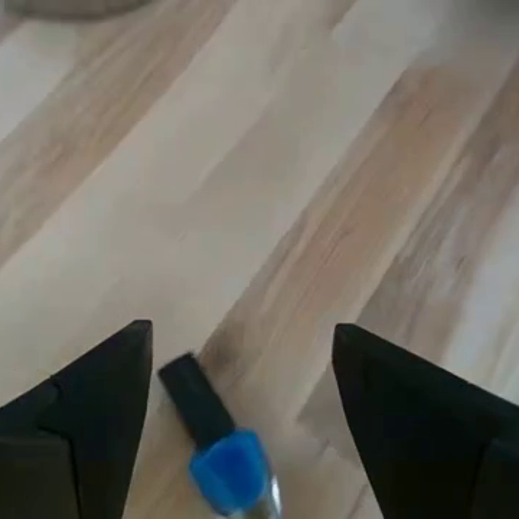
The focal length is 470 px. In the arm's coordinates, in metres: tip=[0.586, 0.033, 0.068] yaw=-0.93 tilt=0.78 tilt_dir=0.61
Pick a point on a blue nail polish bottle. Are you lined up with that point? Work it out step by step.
Blue nail polish bottle: at (221, 447)
Where the gripper would land, going straight down: (220, 389)
Offset right in the image ≈ -0.001 m
Offset up in the image ≈ -0.021 m
Image right, in the arm's axes = (cos(yaw), sin(yaw)) = (cos(-0.93), sin(-0.93)) = (0.598, -0.802)
Image up, in the arm's axes = (-sin(yaw), cos(yaw)) = (0.802, 0.598)
Move = offset right × image right + offset up × image up = -0.001 × (0.598, -0.802) + (-0.021) × (0.802, 0.598) = (-0.017, -0.012) m
Goal = tip + move = (0.586, 0.033) + (-0.017, -0.012) = (0.569, 0.021) m
Distance to move = √((-0.017)² + (-0.012)²) = 0.021 m
Lined up (within 0.02 m)? 0.021 ≥ 0.02, so no
